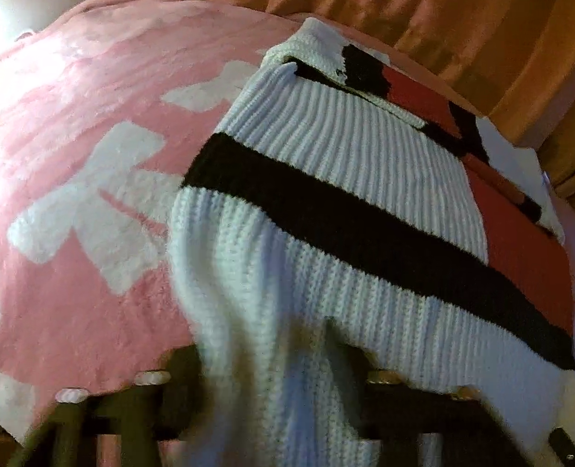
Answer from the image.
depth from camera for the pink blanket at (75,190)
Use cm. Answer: 12.3 cm
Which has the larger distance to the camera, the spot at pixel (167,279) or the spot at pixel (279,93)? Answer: the spot at pixel (279,93)
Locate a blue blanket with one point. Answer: not in frame
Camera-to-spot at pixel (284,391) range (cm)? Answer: 9.8 cm
